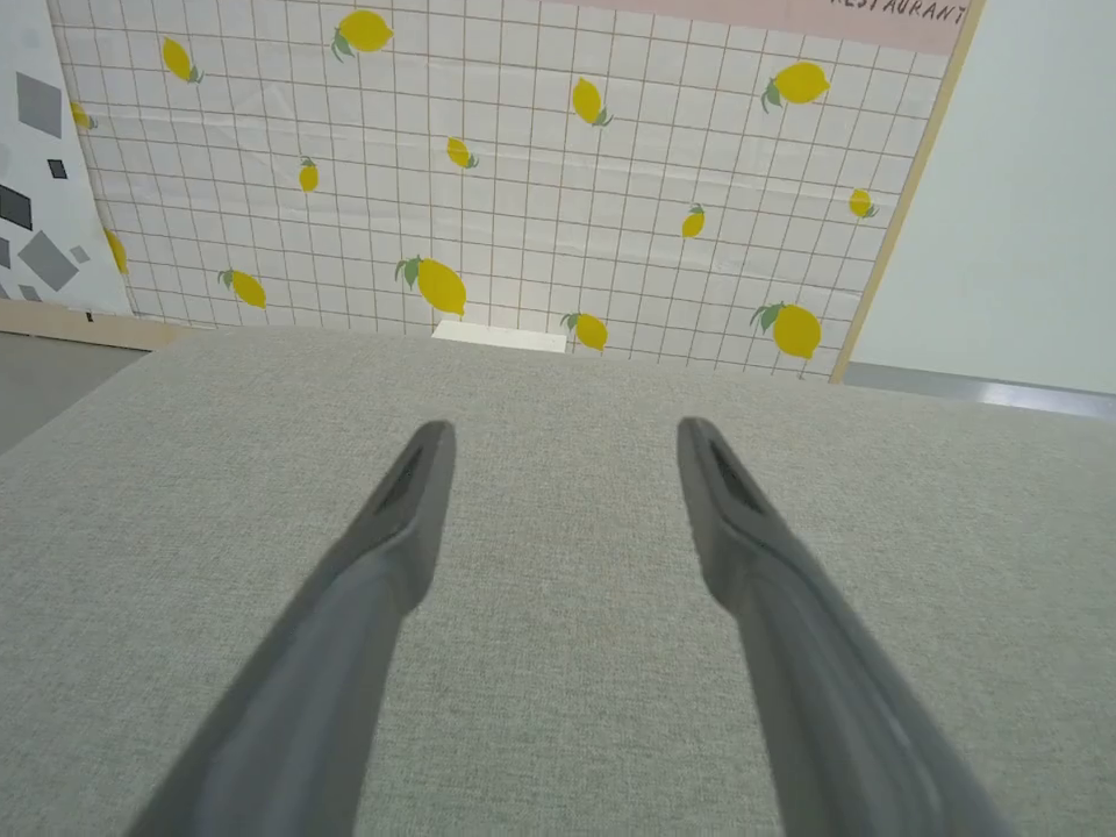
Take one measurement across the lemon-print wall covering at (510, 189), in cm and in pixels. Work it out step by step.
True size ≈ 126.9 cm
Endpoints: (95, 189), (902, 189)
Apparent size = 902 - 95 = 807 px
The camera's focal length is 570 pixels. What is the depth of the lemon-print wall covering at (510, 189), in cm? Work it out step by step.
Depth = focal length * true size / apparent size = 570 * 126.9 / 807 = 89.6 cm
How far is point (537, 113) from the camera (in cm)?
80.7
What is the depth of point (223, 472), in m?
0.30
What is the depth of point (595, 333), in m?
0.98
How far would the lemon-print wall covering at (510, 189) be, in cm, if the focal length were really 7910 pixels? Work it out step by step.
Depth = focal length * true size / apparent size = 7910 * 126.9 / 807 = 1243.8 cm
